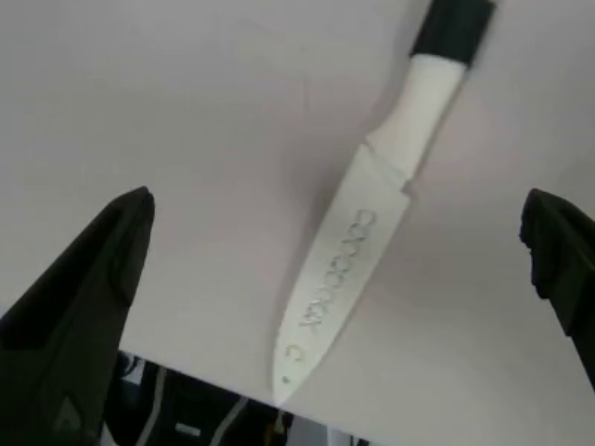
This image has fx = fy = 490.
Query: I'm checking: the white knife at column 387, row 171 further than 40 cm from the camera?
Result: no
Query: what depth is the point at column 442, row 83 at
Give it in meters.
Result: Approximately 0.154 m.
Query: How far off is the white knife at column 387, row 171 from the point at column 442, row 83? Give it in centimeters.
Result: Close to 3.3 cm.
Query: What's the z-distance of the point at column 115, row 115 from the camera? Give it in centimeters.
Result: The point at column 115, row 115 sits about 18.0 cm away.
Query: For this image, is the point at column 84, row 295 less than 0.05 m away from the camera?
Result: no
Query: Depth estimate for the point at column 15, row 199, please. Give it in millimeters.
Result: Around 192 mm.
